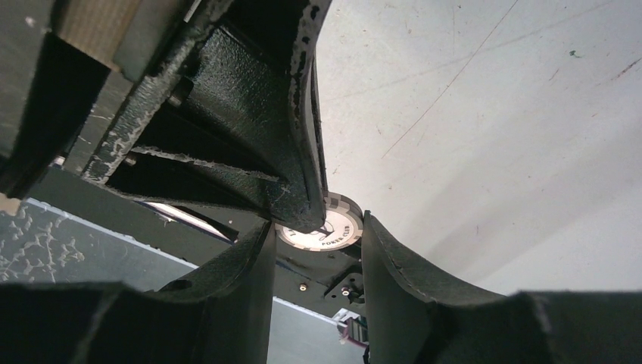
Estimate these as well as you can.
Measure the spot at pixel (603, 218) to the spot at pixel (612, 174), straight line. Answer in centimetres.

6.1 cm or so.

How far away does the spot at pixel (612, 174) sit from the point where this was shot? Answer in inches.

The spot at pixel (612, 174) sits about 12.4 in away.

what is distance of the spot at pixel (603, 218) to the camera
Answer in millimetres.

About 349 mm.

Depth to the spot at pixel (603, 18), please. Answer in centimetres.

The camera is 23.7 cm from the spot at pixel (603, 18).

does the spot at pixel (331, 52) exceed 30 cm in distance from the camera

No.

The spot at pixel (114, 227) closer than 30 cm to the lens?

No.

